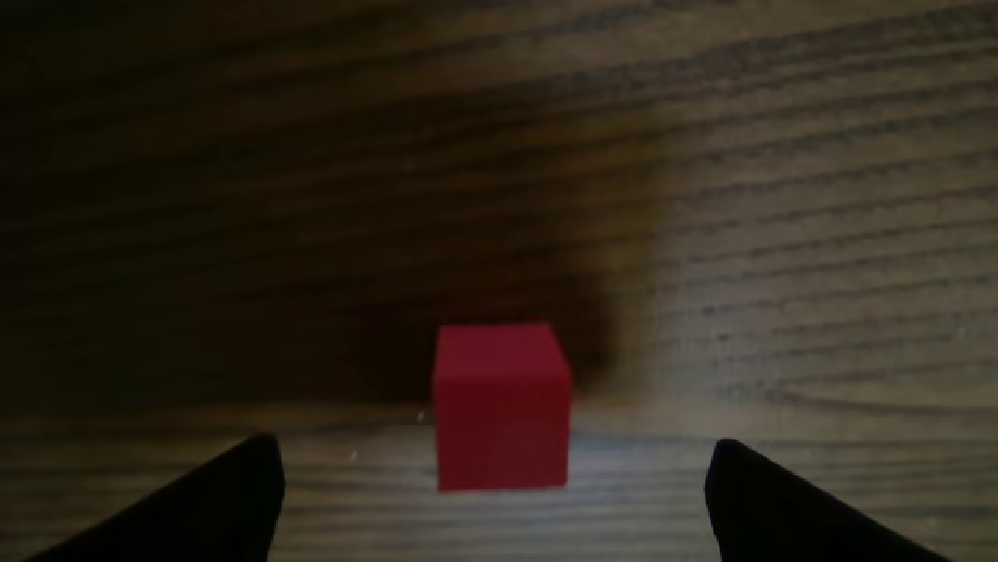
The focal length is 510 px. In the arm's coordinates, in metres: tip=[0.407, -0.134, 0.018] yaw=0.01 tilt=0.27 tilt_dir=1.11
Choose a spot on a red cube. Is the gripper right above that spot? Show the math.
Red cube: at (499, 408)
Spot straight below the gripper: (489, 469)
Offset right in the image ≈ 0.002 m
Offset up in the image ≈ 0.013 m
Image right, in the arm's axes = (cos(yaw), sin(yaw)) = (cos(0.01), sin(0.01)) = (1.000, 0.010)
Image up, in the arm's axes = (-sin(yaw), cos(yaw)) = (-0.010, 1.000)
Move = offset right × image right + offset up × image up = 0.002 × (1.000, 0.010) + 0.013 × (-0.010, 1.000) = (0.002, 0.013) m
New position = tip + move = (0.407, -0.134) + (0.002, 0.013) = (0.409, -0.121) m
Length of the move = √(0.002² + 0.013²) = 0.013 m
Lined up (within 0.02 m)? 0.013 < 0.02, so yes
